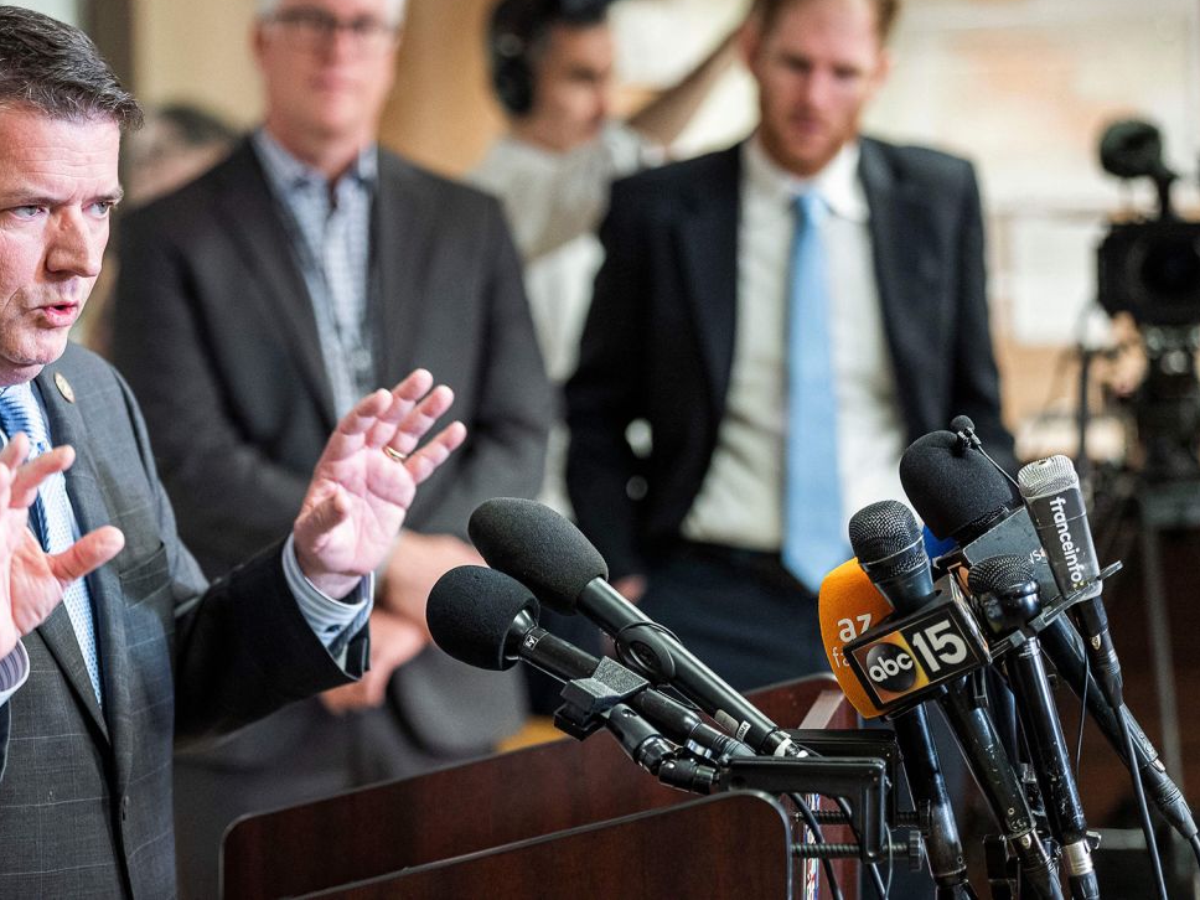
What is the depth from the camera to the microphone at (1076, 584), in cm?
368.4
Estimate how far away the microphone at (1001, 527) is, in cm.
385.3
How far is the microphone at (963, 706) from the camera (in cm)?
362.8
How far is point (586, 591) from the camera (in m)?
3.877
